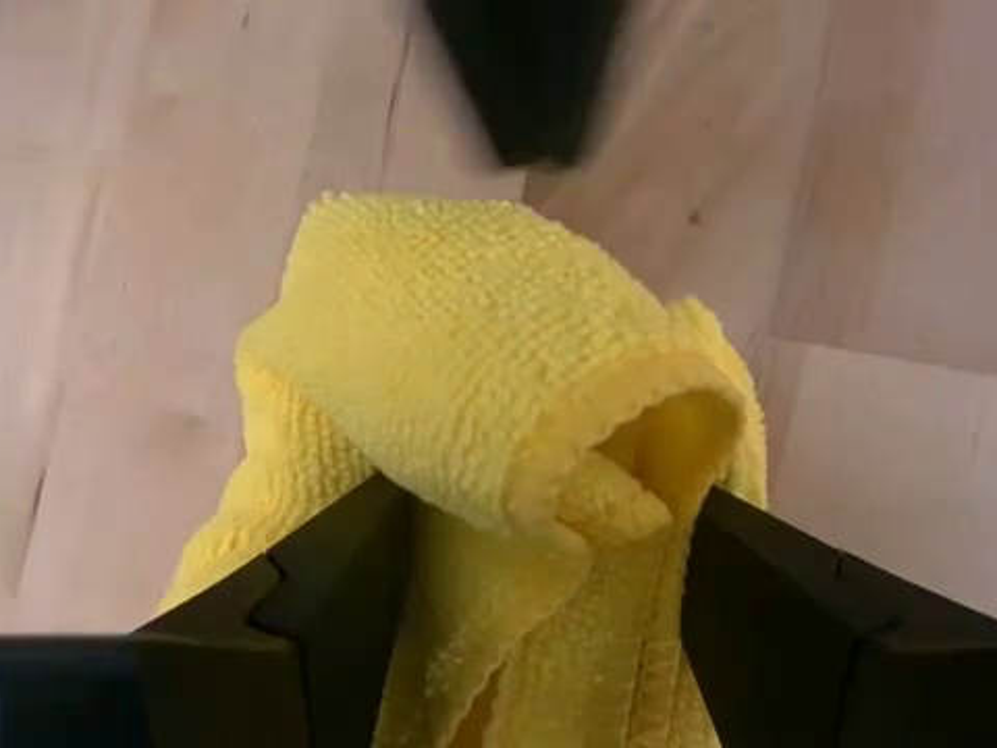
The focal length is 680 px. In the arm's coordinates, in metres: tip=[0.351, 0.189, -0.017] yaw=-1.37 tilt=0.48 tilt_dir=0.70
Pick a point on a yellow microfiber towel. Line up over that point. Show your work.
Yellow microfiber towel: pixel (503, 418)
Where the gripper would land: (545, 492)
Gap right in the picture ≈ 0.001 m
Gap up in the picture ≈ 0.012 m
Picture right, in the arm's axes = (cos(yaw), sin(yaw)) = (cos(-1.37), sin(-1.37)) = (0.199, -0.980)
Picture up, in the arm's axes = (-sin(yaw), cos(yaw)) = (0.980, 0.199)
Move = gap right × picture right + gap up × picture up = 0.001 × (0.199, -0.980) + 0.012 × (0.980, 0.199) = (0.012, 0.001) m
New position = tip + move = (0.351, 0.189) + (0.012, 0.001) = (0.363, 0.190) m
Length of the move = √(0.012² + 0.001²) = 0.012 m
Lined up already (within 0.02 m)? 0.012 < 0.02, so yes
